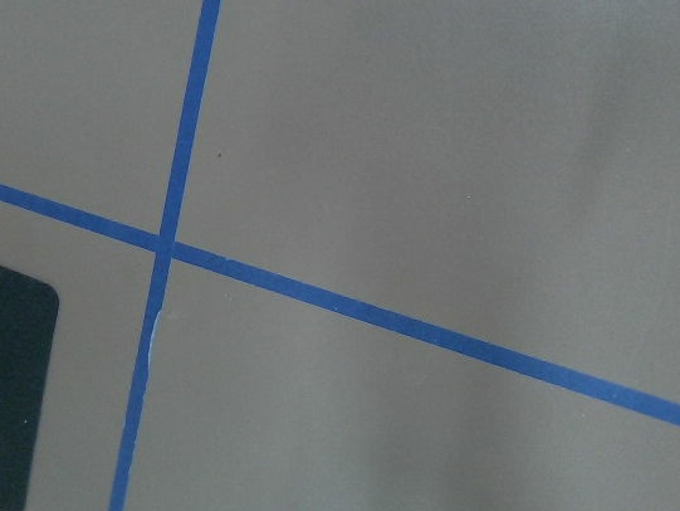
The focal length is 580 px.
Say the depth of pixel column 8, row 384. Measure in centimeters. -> 37.0
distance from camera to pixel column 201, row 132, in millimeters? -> 306
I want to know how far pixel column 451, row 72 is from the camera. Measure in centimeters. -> 26.7
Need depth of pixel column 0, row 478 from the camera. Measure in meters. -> 0.386
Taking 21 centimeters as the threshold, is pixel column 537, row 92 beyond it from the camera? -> Yes
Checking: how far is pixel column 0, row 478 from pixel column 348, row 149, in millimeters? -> 316
